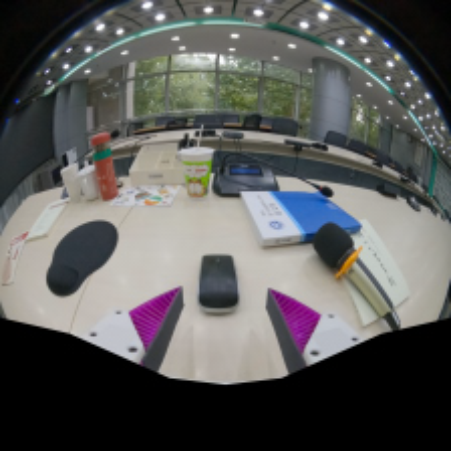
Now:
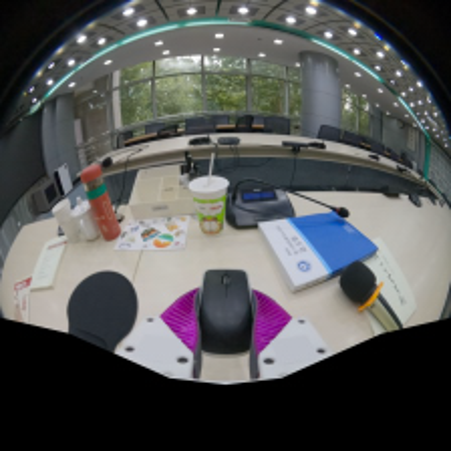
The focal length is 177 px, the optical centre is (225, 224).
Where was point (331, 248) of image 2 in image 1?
[308, 216]
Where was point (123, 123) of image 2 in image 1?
[135, 114]
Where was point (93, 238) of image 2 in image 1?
[93, 198]
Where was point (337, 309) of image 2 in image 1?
[310, 271]
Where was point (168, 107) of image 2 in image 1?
[180, 103]
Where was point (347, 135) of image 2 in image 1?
[353, 143]
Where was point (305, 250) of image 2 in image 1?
[280, 214]
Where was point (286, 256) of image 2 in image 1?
[260, 216]
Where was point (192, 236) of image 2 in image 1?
[179, 198]
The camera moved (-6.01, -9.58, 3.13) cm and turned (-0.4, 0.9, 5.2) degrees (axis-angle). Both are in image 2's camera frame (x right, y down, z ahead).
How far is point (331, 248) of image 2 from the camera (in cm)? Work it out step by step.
In image 1: (308, 216)
Lens distortion: too large to triangulate
Depth by eye ≈ 36.1 cm
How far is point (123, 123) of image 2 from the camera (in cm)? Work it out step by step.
In image 1: (135, 114)
Lens distortion: too large to triangulate
Depth by eye ≈ 388.7 cm
